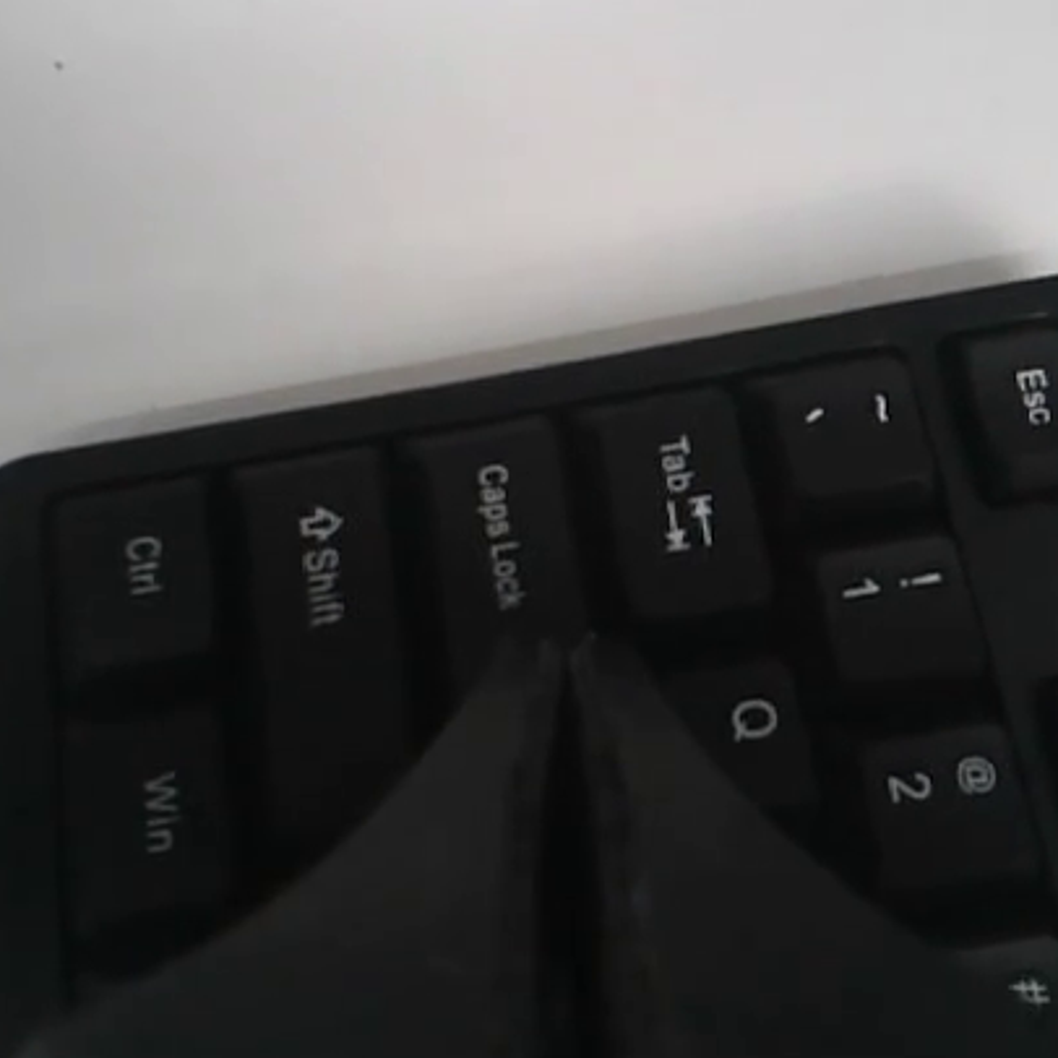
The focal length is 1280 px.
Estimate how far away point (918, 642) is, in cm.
12.8
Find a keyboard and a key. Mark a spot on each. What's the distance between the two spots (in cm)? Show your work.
Keyboard: at (923, 556), depth ≈ 13.0 cm
Key: at (691, 558), depth ≈ 13.1 cm
Offset in the image plane ≈ 2.3 cm
Depth offset = 13.1 - 13.0 = 0.1 cm
Distance = √(offset in the image plane² + depth offset²) = √(2.3² + 0.1²) = 2.3 cm
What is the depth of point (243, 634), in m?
0.13
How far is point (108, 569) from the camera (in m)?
0.14
